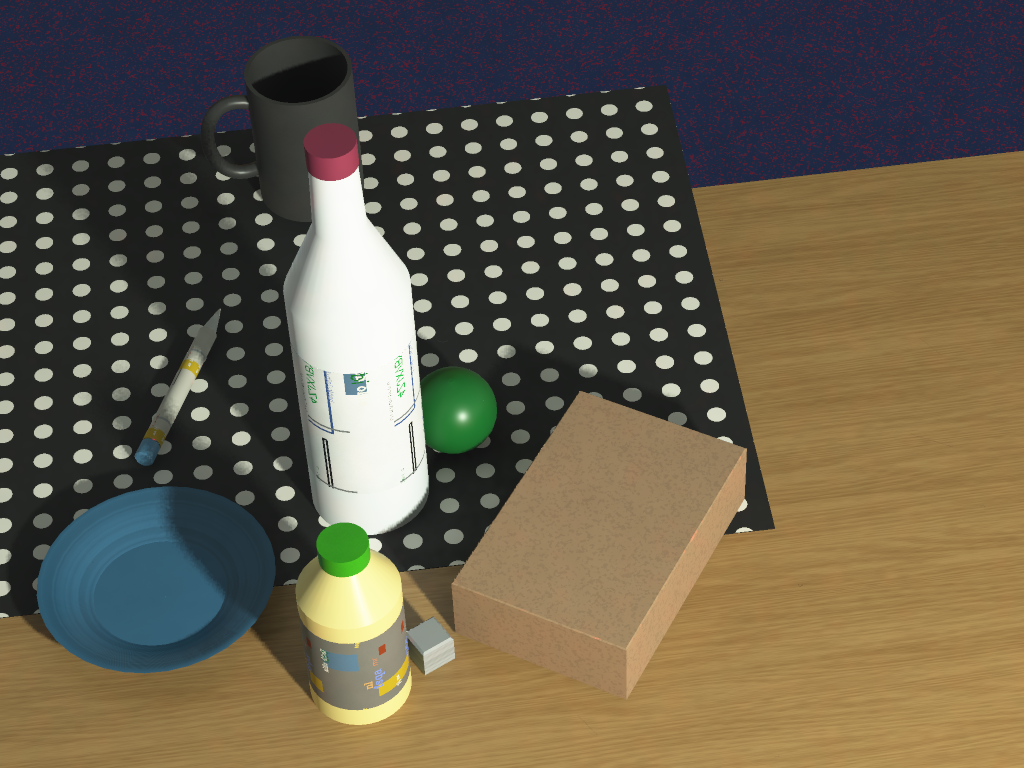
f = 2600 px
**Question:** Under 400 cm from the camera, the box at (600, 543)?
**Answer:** yes

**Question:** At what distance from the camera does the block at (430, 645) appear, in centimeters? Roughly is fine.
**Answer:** 157

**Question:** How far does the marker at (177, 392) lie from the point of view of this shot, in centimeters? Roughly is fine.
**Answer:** 173

